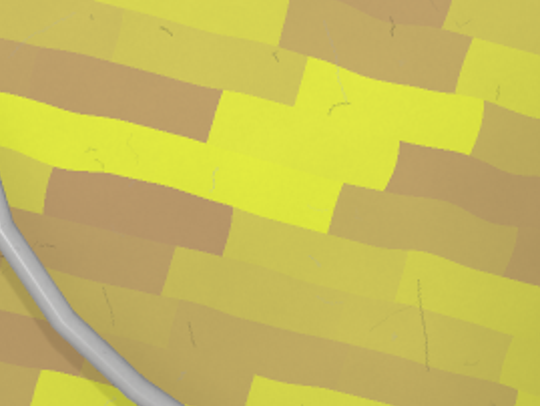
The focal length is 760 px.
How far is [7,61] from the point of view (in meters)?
0.142

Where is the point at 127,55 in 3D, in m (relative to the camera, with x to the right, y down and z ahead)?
(-0.028, -0.029, 0.145)

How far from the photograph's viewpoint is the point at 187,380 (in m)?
0.160

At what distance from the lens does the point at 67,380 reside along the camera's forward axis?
15.7 cm

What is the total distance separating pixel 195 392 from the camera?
0.161 meters

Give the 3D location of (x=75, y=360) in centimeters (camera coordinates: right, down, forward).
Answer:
(-4.1, 3.3, 15.7)

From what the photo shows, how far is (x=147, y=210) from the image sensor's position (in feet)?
0.498

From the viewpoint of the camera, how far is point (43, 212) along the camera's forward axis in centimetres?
14.9

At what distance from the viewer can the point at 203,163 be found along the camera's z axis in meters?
0.151

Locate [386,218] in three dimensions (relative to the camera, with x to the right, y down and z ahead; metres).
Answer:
(0.023, 0.003, 0.158)

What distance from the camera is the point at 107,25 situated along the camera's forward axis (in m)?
0.143

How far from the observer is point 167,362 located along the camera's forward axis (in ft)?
0.521
